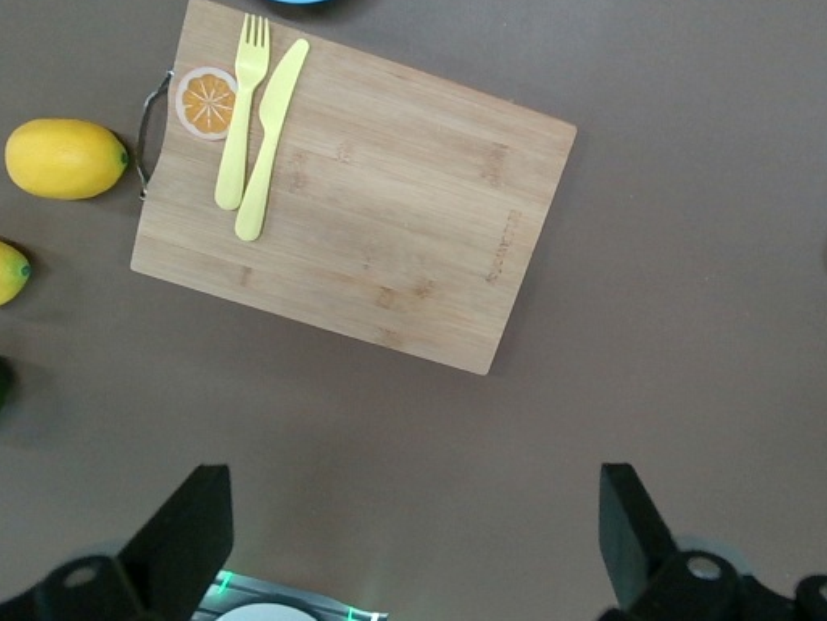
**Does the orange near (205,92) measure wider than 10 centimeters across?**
no

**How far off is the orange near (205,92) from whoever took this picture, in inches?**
Its depth is about 19.7 inches.

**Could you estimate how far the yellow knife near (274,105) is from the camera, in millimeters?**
Roughly 505 millimeters from the viewpoint.

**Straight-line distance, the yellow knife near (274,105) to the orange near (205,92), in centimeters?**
About 5.6 centimeters, straight-line.

